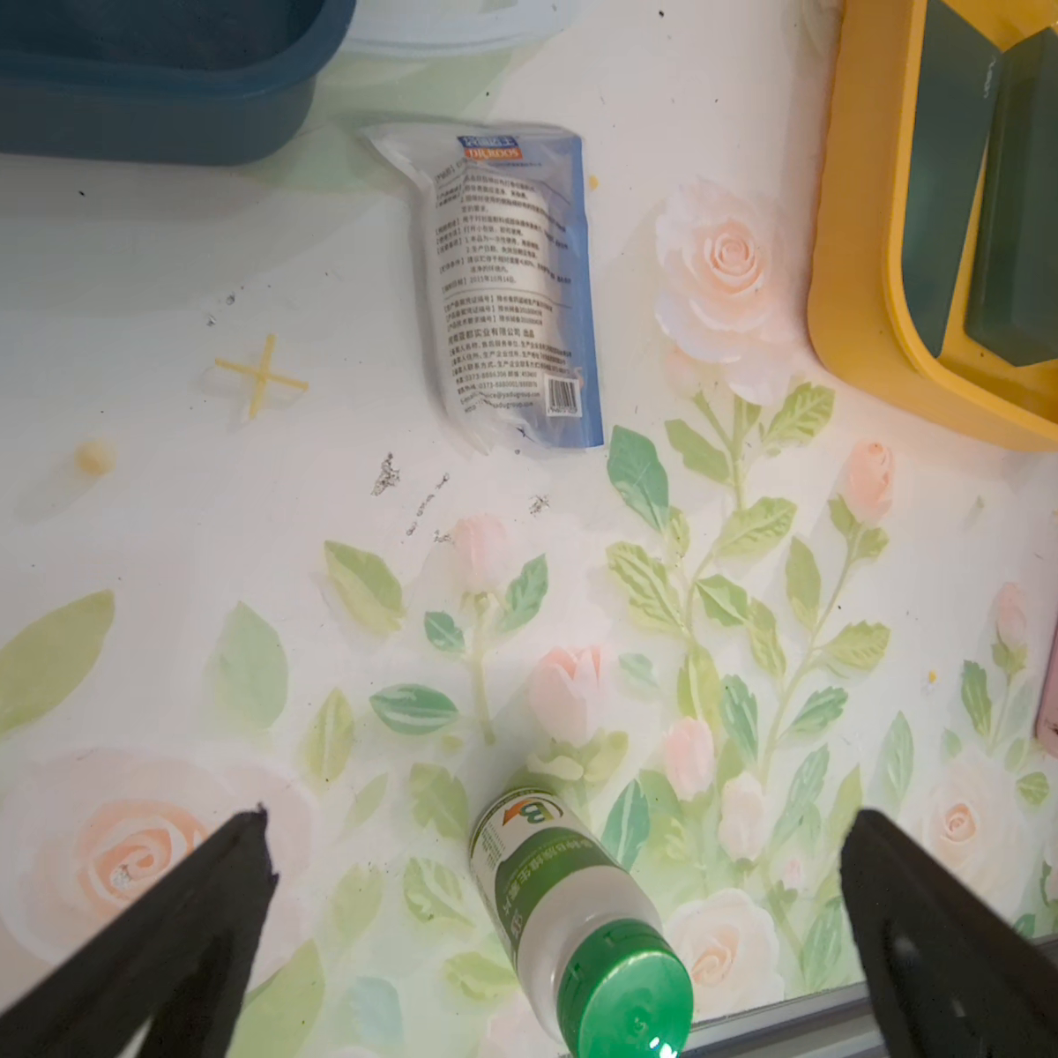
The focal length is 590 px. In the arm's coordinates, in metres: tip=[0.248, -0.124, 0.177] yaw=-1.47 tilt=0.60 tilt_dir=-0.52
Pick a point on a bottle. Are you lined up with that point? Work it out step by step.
Bottle: at (602, 975)
Spot straight below the gripper: (415, 642)
Gap right in the picture ≈ 0.040 m
Gap up in the picture ≈ -0.075 m
Picture right, in the arm's axes = (cos(yaw), sin(yaw)) = (cos(-1.47), sin(-1.47)) = (0.101, -0.995)
Picture up, in the arm's axes = (-sin(yaw), cos(yaw)) = (0.995, 0.101)
Move = gap right × picture right + gap up × picture up = 0.040 × (0.101, -0.995) + (-0.075) × (0.995, 0.101) = (-0.071, -0.047) m
Goal = tip + move = (0.248, -0.124) + (-0.071, -0.047) = (0.177, -0.171) m
Length of the move = √((-0.071)² + (-0.047)²) = 0.085 m
Lined up (within 0.02 m)? 0.085 ≥ 0.02, so no
